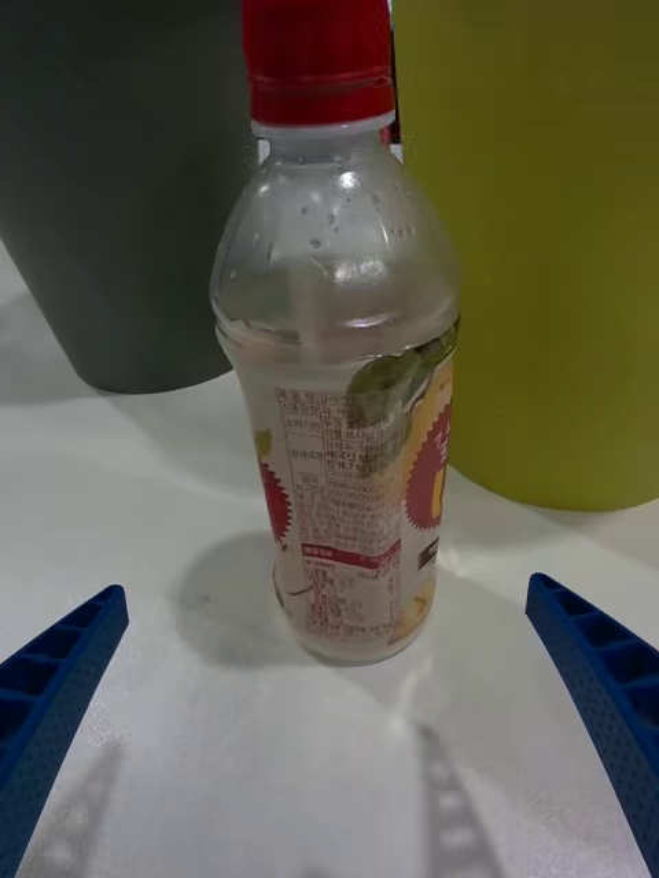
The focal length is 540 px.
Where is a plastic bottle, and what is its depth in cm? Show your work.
Pixel: (342, 412)
Edges: (217, 332), (456, 332)
Size in the image = 456 - 217 = 239 px
True size ≈ 6.1 cm
Depth = focal length × true size / size in the image = 540 × 6.1 / 239 = 13.8 cm
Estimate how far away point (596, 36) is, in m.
0.144
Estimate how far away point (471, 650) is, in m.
0.217
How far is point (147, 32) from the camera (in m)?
0.244
